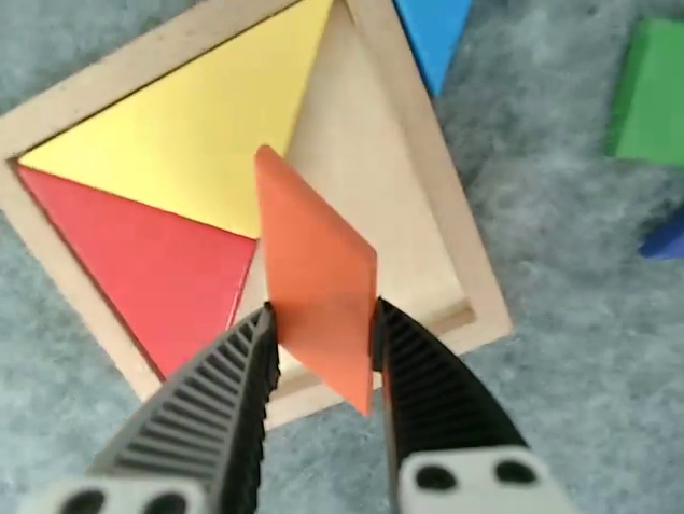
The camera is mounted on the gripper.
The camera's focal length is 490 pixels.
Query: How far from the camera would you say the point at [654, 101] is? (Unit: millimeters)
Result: The point at [654, 101] sits about 124 mm away.
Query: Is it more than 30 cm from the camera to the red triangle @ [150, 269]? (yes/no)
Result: No.
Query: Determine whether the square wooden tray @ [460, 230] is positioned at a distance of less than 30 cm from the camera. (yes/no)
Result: Yes.
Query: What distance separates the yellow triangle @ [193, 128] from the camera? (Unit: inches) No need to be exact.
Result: Somewhere near 5 in.
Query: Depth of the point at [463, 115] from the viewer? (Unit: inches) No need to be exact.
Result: Approximately 5 in.
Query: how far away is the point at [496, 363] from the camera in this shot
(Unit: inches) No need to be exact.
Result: 6 in.
